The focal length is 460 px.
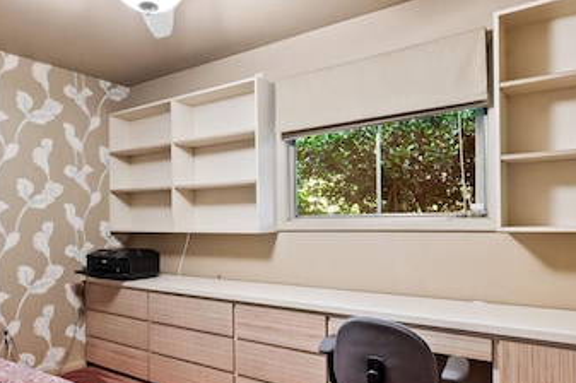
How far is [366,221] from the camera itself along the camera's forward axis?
2911mm

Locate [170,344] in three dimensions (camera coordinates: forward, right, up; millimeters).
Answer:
(2979, -821, -1059)

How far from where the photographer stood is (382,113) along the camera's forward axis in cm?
284

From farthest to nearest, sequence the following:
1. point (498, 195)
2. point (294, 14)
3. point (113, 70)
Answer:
point (113, 70) → point (294, 14) → point (498, 195)

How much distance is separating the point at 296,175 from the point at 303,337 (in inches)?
47.9

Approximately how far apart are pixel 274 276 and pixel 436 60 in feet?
5.31

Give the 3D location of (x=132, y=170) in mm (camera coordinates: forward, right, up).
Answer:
(3964, -1396, 183)

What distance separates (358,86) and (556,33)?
0.94 m

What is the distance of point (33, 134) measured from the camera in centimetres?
328

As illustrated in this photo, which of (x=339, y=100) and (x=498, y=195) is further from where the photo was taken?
(x=339, y=100)

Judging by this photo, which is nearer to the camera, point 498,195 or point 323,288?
point 498,195

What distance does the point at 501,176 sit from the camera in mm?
2407

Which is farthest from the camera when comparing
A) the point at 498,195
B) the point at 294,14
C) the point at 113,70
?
the point at 113,70

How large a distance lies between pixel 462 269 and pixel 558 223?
47 centimetres

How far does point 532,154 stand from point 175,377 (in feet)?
7.91

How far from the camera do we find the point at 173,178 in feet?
11.3

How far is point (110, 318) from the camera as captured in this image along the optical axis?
3.31 m

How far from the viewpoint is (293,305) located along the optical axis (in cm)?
247

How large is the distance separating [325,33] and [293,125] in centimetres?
61

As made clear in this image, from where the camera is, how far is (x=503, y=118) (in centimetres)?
249

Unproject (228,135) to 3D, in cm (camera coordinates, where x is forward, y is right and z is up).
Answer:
(325, -44, 37)

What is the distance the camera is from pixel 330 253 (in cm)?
300

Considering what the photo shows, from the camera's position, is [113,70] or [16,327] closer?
[16,327]
